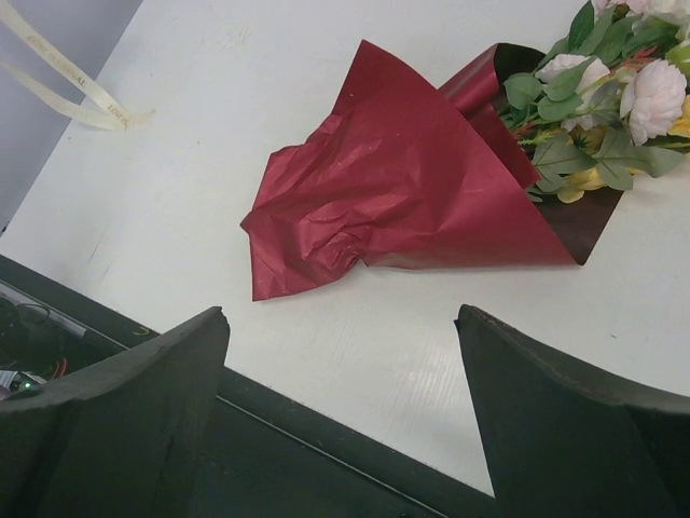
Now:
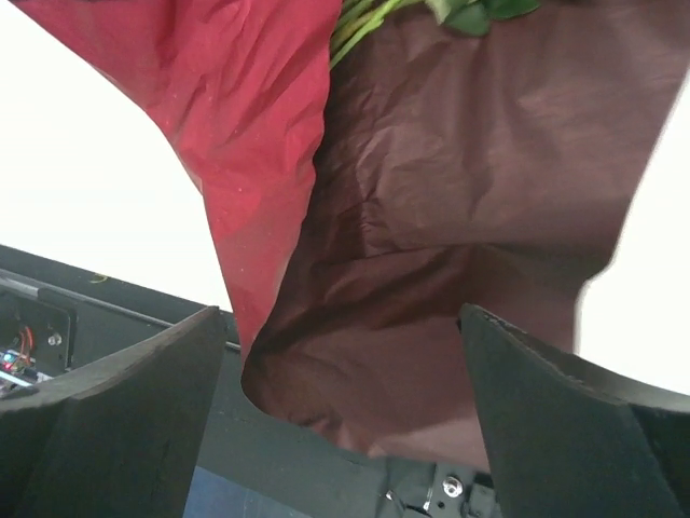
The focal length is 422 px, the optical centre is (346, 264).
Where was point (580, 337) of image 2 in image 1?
hidden
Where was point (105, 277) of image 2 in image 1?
[147, 331]
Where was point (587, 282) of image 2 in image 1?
hidden
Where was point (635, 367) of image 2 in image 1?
hidden
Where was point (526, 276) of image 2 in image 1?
hidden
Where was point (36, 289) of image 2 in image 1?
[83, 330]
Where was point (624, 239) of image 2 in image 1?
hidden
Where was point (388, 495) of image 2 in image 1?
out of view
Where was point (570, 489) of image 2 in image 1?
on the gripper
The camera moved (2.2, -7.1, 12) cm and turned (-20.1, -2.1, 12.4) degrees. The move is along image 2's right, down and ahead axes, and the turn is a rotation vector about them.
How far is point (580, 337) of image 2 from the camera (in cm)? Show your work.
Same point in image 1: hidden, so can't triangulate
Depth by eye ≈ 29.6 cm
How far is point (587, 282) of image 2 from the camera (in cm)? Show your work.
Same point in image 1: hidden, so can't triangulate
Depth by eye ≈ 29.0 cm
